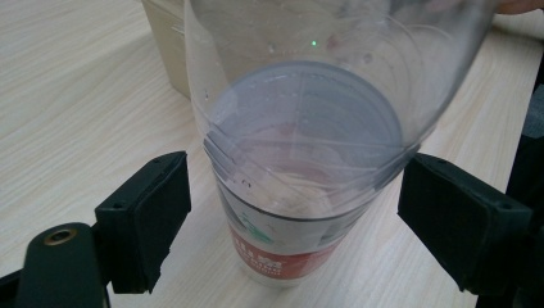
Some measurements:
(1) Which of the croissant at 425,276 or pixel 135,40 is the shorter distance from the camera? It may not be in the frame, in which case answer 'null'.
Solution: null
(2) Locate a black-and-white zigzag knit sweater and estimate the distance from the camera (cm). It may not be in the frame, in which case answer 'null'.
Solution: null
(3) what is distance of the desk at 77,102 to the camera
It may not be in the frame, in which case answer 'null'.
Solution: About 25.3 cm
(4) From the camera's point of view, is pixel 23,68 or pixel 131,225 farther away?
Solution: Pixel 23,68
